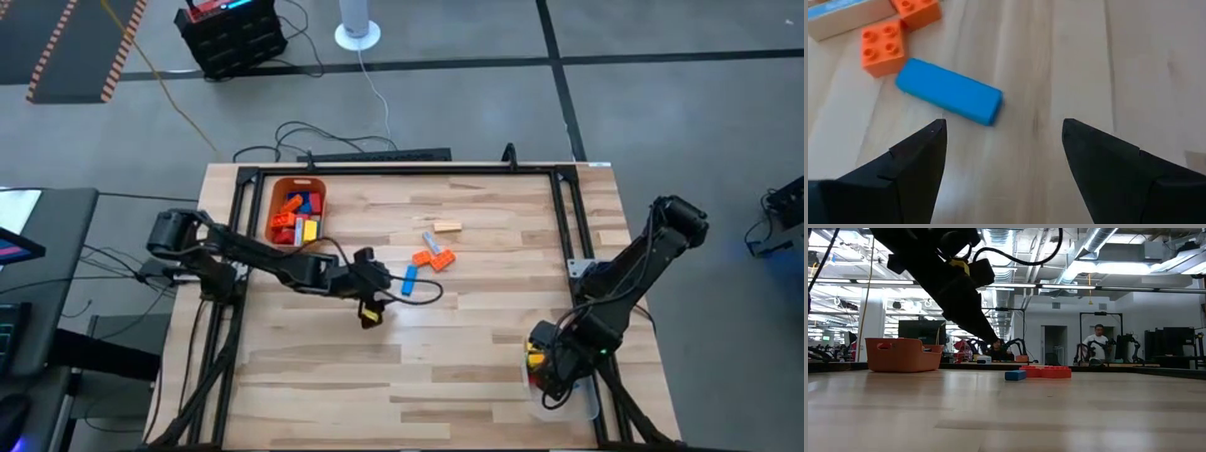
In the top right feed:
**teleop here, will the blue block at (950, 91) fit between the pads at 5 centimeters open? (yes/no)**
Yes.

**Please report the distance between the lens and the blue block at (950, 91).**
6.8 inches.

